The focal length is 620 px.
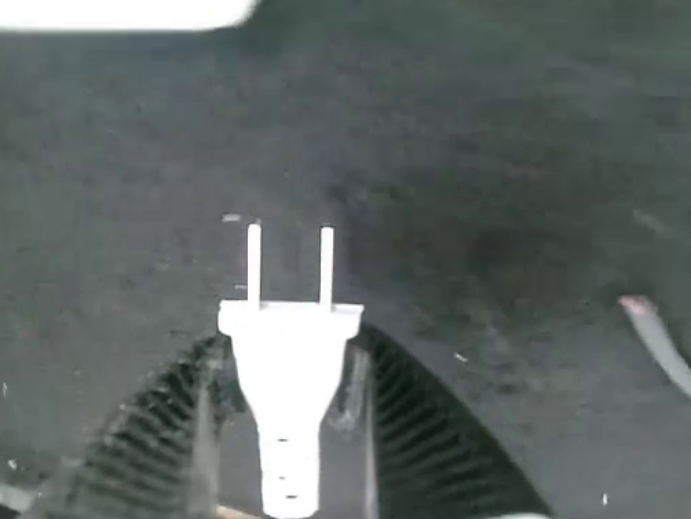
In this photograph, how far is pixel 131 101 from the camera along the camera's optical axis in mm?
117

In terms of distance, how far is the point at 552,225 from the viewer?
12.7cm

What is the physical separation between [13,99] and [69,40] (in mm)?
20

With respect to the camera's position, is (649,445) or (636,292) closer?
(636,292)

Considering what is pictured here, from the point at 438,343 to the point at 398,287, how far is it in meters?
0.021

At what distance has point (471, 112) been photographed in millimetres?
112

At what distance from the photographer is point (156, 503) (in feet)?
0.279

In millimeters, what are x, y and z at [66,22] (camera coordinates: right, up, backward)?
(-48, 41, -107)

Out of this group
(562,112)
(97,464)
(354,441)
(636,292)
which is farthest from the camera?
(354,441)

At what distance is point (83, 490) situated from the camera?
0.086 metres

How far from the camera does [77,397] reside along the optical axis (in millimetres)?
187

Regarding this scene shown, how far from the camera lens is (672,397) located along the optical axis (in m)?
0.159

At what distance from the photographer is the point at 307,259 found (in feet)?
0.458

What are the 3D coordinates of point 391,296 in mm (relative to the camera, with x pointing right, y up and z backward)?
(11, -9, -145)

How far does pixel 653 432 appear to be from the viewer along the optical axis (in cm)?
17.0

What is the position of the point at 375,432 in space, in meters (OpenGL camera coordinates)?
(0.005, -0.028, -0.100)

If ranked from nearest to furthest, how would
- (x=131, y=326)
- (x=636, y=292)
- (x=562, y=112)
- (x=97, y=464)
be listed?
1. (x=97, y=464)
2. (x=562, y=112)
3. (x=636, y=292)
4. (x=131, y=326)

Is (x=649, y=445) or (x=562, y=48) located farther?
(x=649, y=445)

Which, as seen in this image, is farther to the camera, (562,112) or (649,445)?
(649,445)

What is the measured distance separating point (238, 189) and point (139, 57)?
3.1cm

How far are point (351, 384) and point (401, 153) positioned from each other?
4.5 cm

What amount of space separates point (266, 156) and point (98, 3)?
0.039m

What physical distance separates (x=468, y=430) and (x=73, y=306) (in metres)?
0.108
